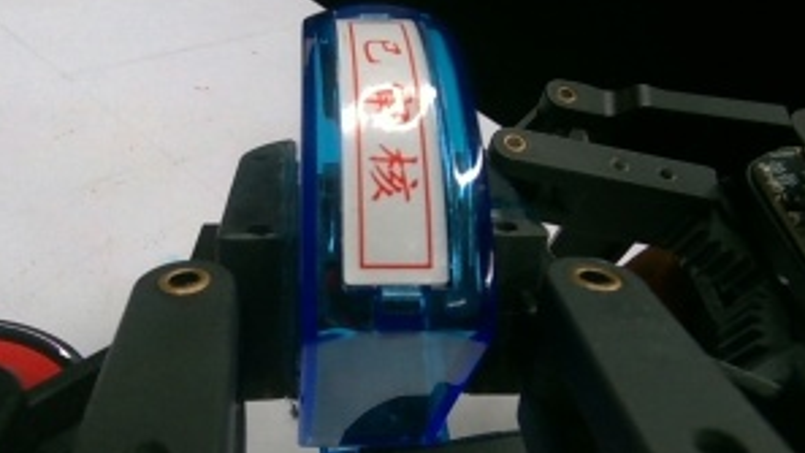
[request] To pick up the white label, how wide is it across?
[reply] That'd be about 0.5 inches.
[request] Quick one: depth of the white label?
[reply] Looks like 2.9 inches.
